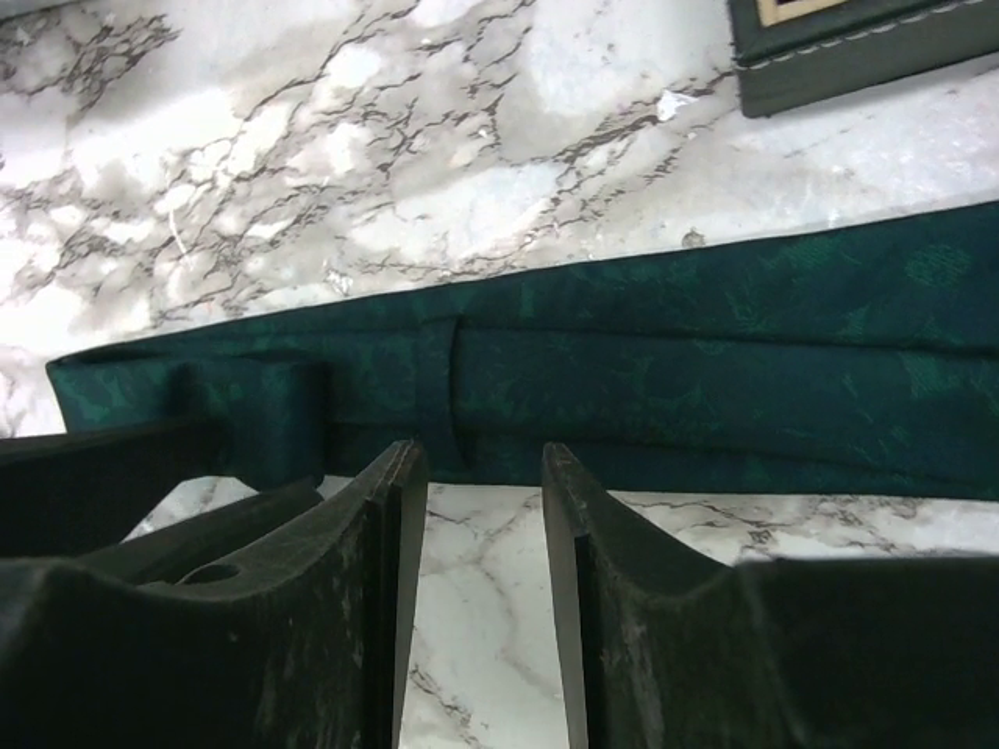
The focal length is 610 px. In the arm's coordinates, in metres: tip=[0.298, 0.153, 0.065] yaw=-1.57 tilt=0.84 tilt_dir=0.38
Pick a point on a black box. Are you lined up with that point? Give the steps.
Black box: pixel (803, 50)
Spot straight below the gripper: (536, 430)
Error right in the picture ~ 0.071 m
Error up in the picture ~ 0.099 m
Picture right, in the arm's axes = (cos(yaw), sin(yaw)) = (cos(-1.57), sin(-1.57)) = (0.001, -1.000)
Picture up, in the arm's axes = (-sin(yaw), cos(yaw)) = (1.000, 0.001)
Move = error right * picture right + error up * picture up = 0.071 * (0.001, -1.000) + 0.099 * (1.000, 0.001) = (0.099, -0.071) m
New position = tip + move = (0.298, 0.153) + (0.099, -0.071) = (0.397, 0.082) m
Distance to move = sqrt(0.099**2 + (-0.071)**2) = 0.122 m
Lined up (within 0.02 m)? 0.122 >= 0.02, so no
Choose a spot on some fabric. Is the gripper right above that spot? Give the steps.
Fabric: pixel (823, 362)
Spot straight below the gripper: (536, 430)
Error right in the picture ~ 0.077 m
Error up in the picture ~ 0.022 m
Picture right, in the arm's axes = (cos(yaw), sin(yaw)) = (cos(-1.57), sin(-1.57)) = (0.001, -1.000)
Picture up, in the arm's axes = (-sin(yaw), cos(yaw)) = (1.000, 0.001)
Move = error right * picture right + error up * picture up = 0.077 * (0.001, -1.000) + 0.022 * (1.000, 0.001) = (0.022, -0.077) m
New position = tip + move = (0.298, 0.153) + (0.022, -0.077) = (0.320, 0.076) m
Distance to move = sqrt(0.022**2 + (-0.077)**2) = 0.080 m
Lined up (within 0.02 m)? 0.080 >= 0.02, so no
